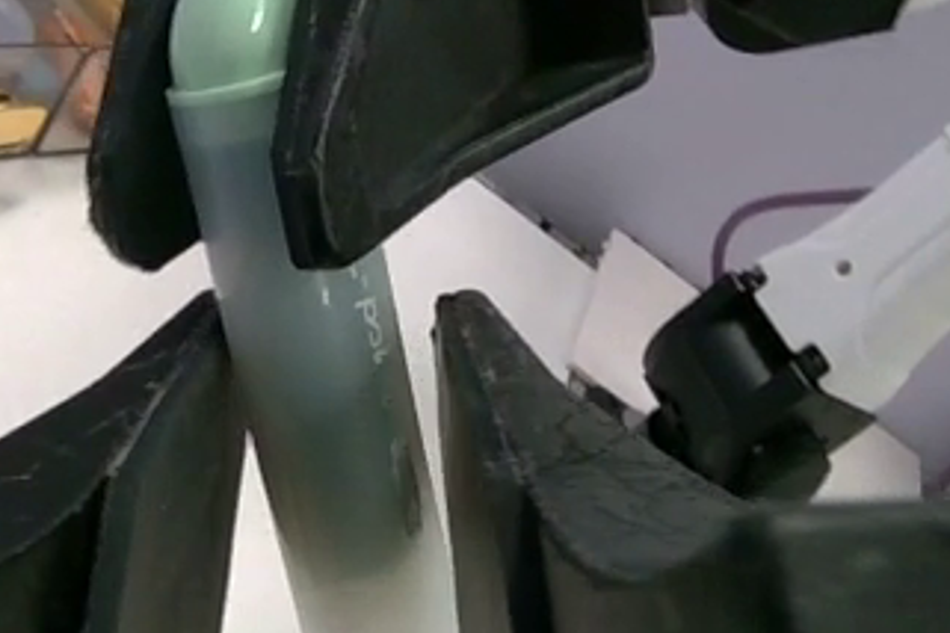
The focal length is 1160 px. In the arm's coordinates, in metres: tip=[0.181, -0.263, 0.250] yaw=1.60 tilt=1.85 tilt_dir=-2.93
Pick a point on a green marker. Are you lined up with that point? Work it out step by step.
Green marker: pixel (321, 365)
Spot straight below the gripper: (339, 309)
Error right in the picture ≈ -0.007 m
Error up in the picture ≈ -0.025 m
Picture right, in the arm's axes = (cos(yaw), sin(yaw)) = (cos(1.60), sin(1.60)) = (-0.029, 1.000)
Picture up, in the arm's axes = (-sin(yaw), cos(yaw)) = (-1.000, -0.029)
Move = error right × picture right + error up × picture up = -0.007 × (-0.029, 1.000) + (-0.025) × (-1.000, -0.029) = (0.025, -0.006) m
New position = tip + move = (0.181, -0.263) + (0.025, -0.006) = (0.206, -0.269) m
Distance to move = √(0.025² + (-0.006)²) = 0.026 m
Lined up (within 0.02 m)? 0.026 ≥ 0.02, so no
